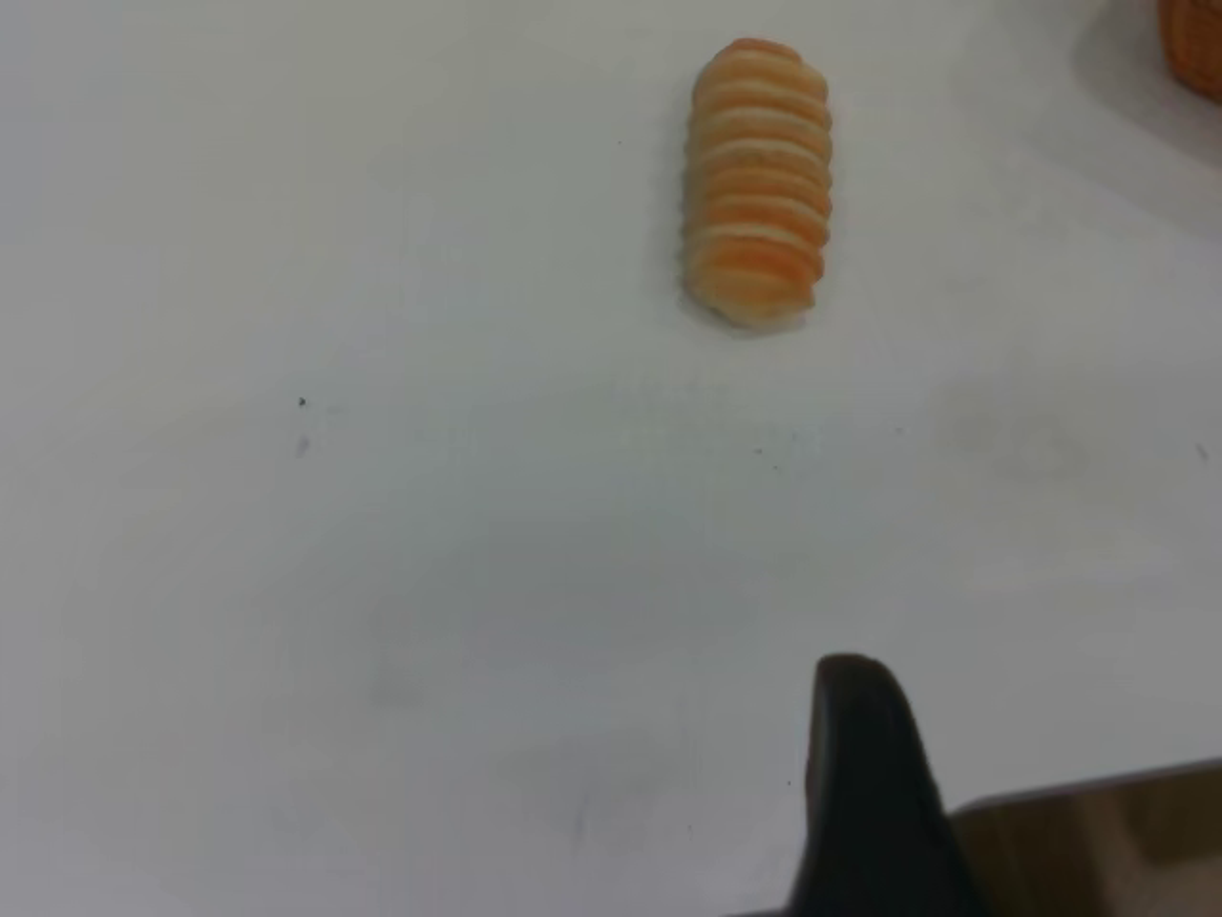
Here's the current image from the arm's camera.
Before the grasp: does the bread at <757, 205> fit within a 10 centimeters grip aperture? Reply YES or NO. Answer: YES
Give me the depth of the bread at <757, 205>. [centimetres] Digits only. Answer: 49.4
